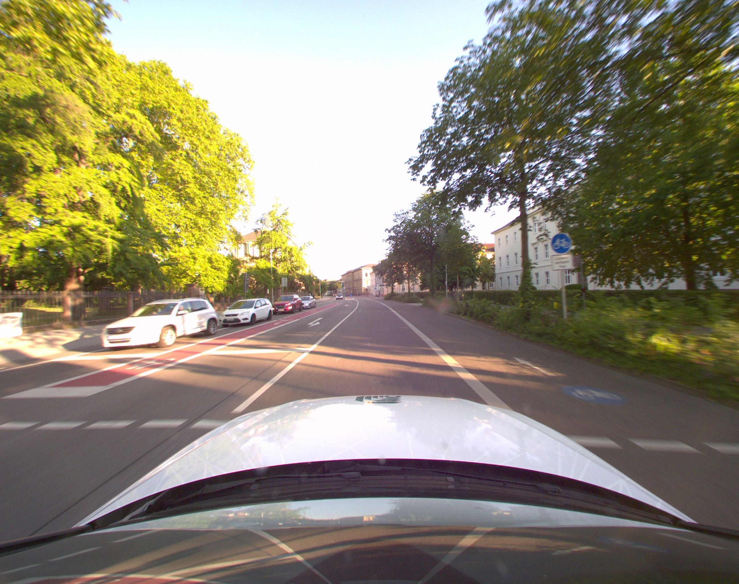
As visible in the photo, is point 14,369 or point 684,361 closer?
point 684,361

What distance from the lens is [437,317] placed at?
53.9 ft

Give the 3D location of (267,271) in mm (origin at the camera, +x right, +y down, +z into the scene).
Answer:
(-16654, -2874, 43007)

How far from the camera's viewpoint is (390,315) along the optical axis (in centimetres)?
1832

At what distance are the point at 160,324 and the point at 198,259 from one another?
20.8 m

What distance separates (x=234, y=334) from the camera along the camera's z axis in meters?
12.0

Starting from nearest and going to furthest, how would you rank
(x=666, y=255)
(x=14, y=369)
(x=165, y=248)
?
(x=14, y=369) → (x=666, y=255) → (x=165, y=248)

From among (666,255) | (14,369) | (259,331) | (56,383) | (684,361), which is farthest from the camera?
(666,255)

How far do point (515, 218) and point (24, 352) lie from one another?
1774 cm

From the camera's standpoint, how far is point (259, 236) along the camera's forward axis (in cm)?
5370

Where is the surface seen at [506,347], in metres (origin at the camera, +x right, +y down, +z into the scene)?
(3.67, 1.56, 7.69)

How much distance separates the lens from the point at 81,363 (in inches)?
292

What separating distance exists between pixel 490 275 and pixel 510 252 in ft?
62.9

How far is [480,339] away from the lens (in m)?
8.99

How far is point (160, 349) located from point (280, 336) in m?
3.75

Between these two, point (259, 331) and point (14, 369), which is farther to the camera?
point (259, 331)

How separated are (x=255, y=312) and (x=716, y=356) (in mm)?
16997

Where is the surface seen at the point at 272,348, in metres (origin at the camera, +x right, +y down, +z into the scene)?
(-2.96, 1.67, 8.01)

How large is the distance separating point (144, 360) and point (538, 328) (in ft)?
36.4

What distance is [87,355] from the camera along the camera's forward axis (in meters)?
8.82

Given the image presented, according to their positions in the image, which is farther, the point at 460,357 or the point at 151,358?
the point at 151,358

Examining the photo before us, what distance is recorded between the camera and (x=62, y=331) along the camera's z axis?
45.2 feet

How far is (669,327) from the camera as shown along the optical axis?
590 centimetres
